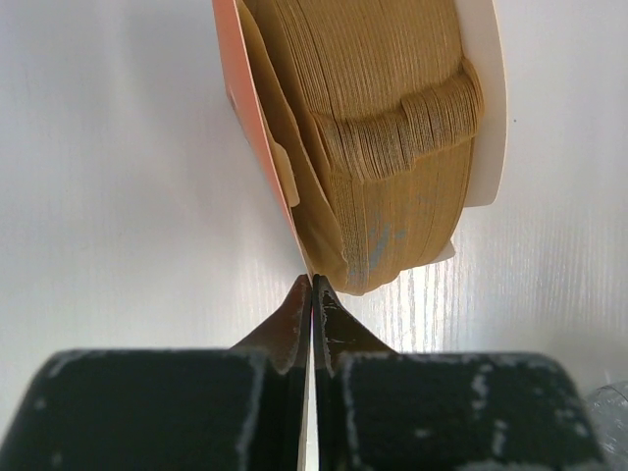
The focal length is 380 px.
Operator: Camera-to-pixel (381, 159) range?
(1) 4 in (2) 13 in (3) 8 in (4) 23 in
Robot: 1
Operator: Work out how far pixel (160, 206) is from the camera's viewpoint.
(1) 5 in (2) 8 in
Robot: 2
Operator: For this image, determine the depth of pixel (101, 83).
(1) 8 in (2) 14 in
Robot: 1
Operator: Could you estimate how far pixel (356, 219) is from the camera?
(1) 7 in (2) 5 in (3) 3 in
Robot: 2
